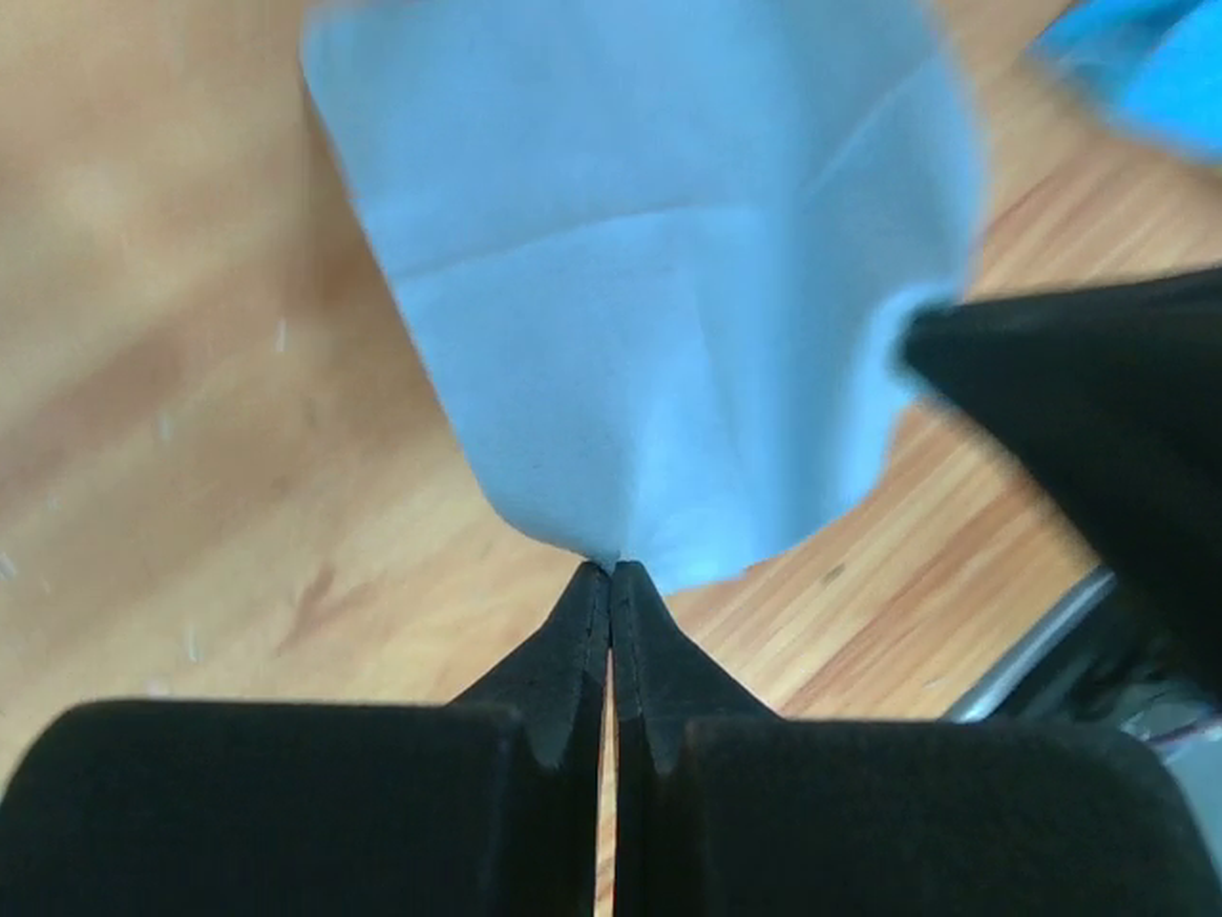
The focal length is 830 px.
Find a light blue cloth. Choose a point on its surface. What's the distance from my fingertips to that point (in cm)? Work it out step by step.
Where the fingertips would meet: at (612, 570), depth ≈ 14.9 cm
Light blue cloth: at (665, 191), depth ≈ 17.6 cm
Ahead = object depth - fingertip depth = 17.6 - 14.9 = 2.7 cm
Right of the fingertips ≈ 1.1 cm
Down from the fingertips ≈ -7.7 cm
Distance = √(ahead² + right² + down²) = √(2.7² + 1.1² + (-7.7)²) = 8.2 cm
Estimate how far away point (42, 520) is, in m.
0.161
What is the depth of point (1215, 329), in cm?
10.9
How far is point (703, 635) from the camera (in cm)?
25.2
